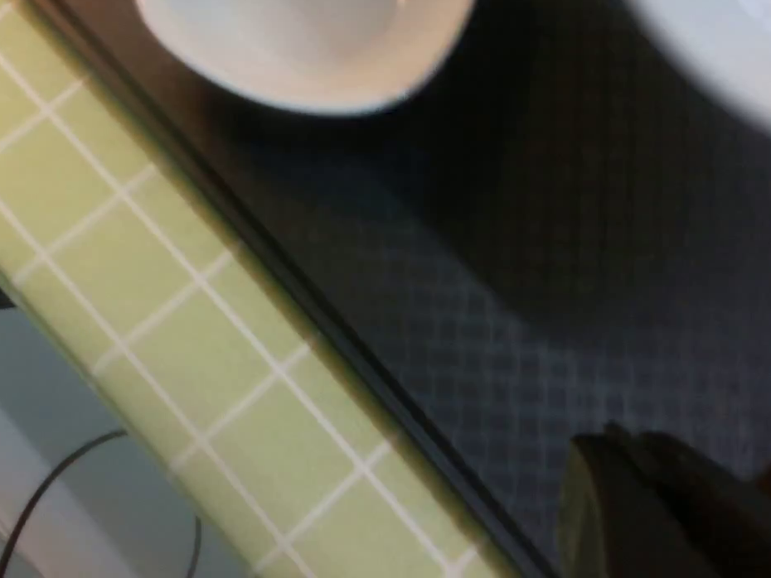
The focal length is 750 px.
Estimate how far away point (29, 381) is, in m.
0.650
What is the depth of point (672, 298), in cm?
28.7
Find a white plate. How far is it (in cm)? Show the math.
Position in the image: (317, 46)
Edge pixels: (167, 48), (451, 48)
Apparent span = 451 - 167 = 284 px
Real span ≈ 10.7 cm
Depth = focal length * real span / apparent span = 750 * 10.7 / 284 = 28.3 cm
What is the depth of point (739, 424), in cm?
27.8
